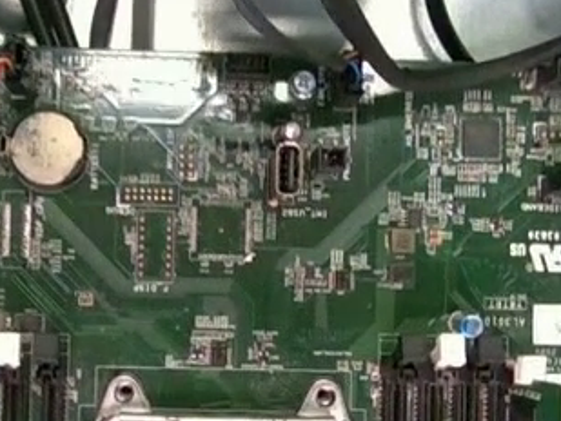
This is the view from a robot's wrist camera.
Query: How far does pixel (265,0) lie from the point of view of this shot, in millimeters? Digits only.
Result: 230
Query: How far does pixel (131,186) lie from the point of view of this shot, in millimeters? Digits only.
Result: 202
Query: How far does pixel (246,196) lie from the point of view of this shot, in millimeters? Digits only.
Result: 207
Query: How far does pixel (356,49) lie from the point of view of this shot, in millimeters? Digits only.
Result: 184
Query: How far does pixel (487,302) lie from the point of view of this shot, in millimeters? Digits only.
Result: 214
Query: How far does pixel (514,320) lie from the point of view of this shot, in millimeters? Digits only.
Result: 215
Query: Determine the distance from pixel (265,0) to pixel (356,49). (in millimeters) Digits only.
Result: 58
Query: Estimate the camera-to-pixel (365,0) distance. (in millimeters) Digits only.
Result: 235
